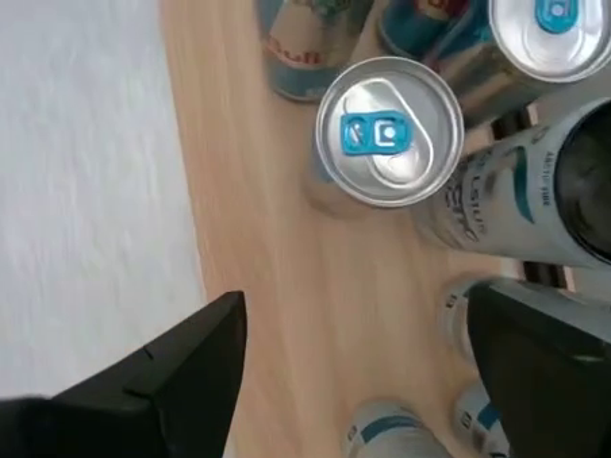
With pixel rows counted downward from the top edge, which has the larger row number, the blue-and-silver beverage can at (311, 27) or the silver can at (389, 122)?
Answer:
The silver can.
If you pan a magnifier downward starting at the photo's top edge, which of the blue-and-silver beverage can at (311, 27) or the silver can at (389, 122) does it pass over first?
Answer:
The blue-and-silver beverage can.
